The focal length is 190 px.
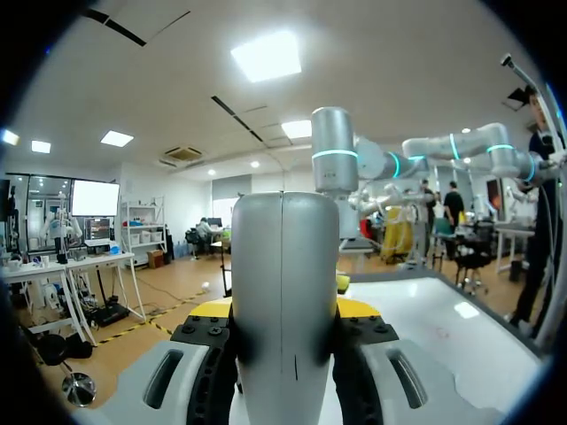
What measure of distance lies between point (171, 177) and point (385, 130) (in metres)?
5.43

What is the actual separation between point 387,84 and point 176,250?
19.044 feet

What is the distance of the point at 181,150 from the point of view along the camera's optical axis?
11.127 feet

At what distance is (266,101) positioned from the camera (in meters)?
2.24

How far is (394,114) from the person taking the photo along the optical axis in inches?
94.53

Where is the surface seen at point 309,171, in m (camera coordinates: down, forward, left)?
(-1.321, 5.042, -0.597)

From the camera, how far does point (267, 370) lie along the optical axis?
0.07m

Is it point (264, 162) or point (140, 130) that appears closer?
point (140, 130)

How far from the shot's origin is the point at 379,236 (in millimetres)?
4101

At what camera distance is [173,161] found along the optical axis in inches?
154.59

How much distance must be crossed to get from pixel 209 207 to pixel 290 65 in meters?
5.18

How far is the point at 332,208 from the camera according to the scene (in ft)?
0.27

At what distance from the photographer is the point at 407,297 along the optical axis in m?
0.45

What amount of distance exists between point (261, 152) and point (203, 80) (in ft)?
8.36

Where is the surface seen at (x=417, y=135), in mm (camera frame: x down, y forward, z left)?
(-1759, 2975, -2734)

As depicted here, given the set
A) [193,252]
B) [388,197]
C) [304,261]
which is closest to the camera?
[304,261]

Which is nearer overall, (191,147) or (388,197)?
(388,197)
